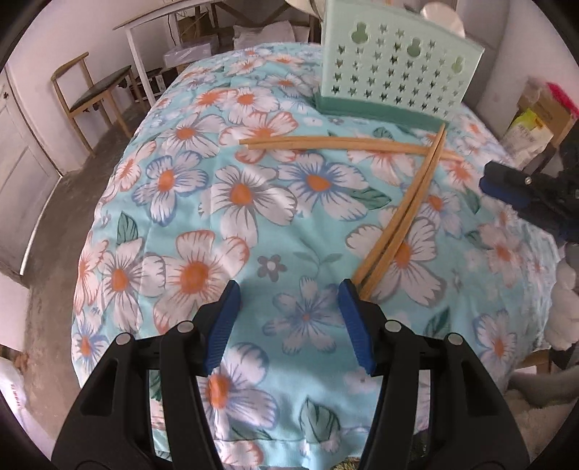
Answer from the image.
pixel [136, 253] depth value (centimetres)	12.9
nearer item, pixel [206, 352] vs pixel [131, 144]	pixel [206, 352]
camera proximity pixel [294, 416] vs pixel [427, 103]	pixel [294, 416]
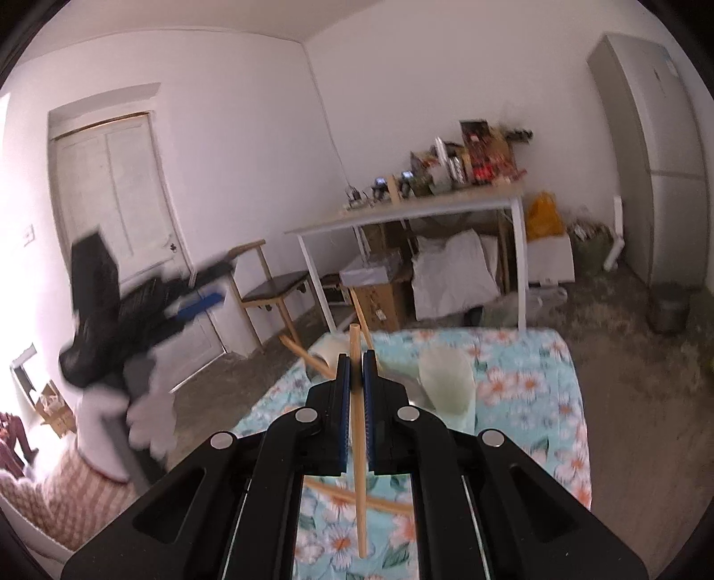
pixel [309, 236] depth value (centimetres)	223.8
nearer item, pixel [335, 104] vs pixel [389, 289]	pixel [389, 289]
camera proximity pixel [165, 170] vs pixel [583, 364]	pixel [583, 364]
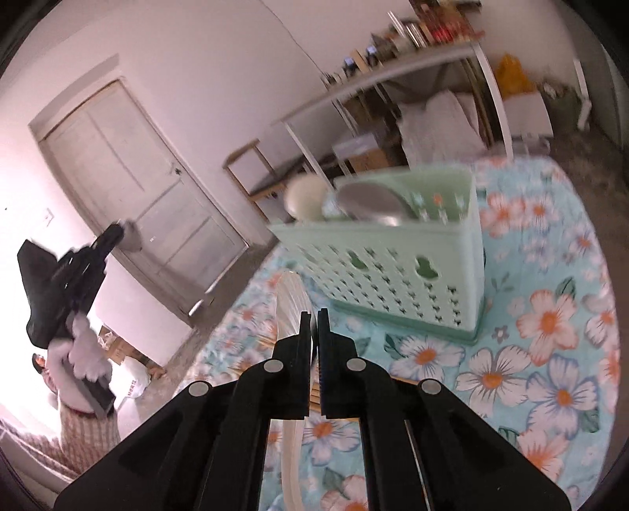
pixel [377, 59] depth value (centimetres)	96.2
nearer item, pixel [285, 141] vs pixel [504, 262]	pixel [504, 262]
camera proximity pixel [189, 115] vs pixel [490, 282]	pixel [490, 282]
